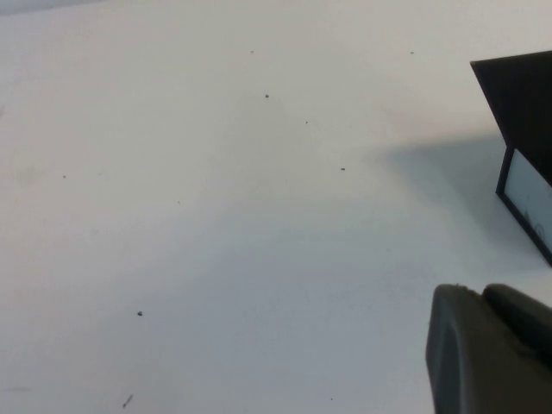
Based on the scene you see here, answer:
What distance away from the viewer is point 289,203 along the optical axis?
15.44 inches

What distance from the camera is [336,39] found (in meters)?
0.59

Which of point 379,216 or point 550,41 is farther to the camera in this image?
point 550,41

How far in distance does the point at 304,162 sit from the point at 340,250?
10.5 cm

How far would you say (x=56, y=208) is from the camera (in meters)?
0.43

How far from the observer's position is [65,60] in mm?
659

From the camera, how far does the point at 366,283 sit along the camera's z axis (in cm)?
32.4

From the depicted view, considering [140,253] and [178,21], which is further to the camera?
[178,21]

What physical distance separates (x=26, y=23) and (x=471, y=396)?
87.6 cm

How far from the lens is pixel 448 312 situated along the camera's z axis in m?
0.10

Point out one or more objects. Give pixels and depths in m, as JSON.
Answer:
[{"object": "case", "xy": [526, 95], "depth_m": 0.324}]

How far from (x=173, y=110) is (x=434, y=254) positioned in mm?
305

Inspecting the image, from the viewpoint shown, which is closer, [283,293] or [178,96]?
[283,293]

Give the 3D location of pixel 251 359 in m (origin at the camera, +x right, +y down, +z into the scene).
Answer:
(-0.012, 0.082, 0.296)

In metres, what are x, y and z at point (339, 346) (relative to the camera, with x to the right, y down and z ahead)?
(0.038, 0.075, 0.294)

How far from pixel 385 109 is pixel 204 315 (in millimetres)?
256

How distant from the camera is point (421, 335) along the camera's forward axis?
29.2 cm

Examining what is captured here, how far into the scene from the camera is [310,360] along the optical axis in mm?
290
